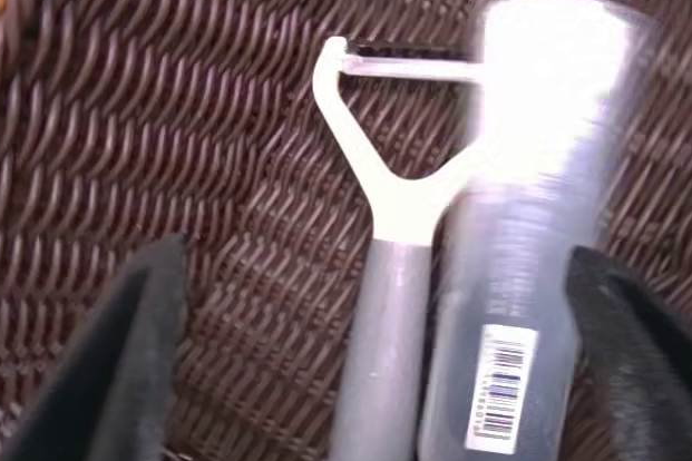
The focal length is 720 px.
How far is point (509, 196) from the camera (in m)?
0.18
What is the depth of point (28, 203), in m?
0.18
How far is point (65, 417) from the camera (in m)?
0.09
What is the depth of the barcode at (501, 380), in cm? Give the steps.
Real size ≈ 3.3 cm
Edges: (491, 451), (510, 327)
Size in the image = √((510 - 491)² + (451 - 327)²) = 125 px
Distance from the camera = focal length · real size / size in the image = 720 · 3.3 / 125 = 19.0 cm
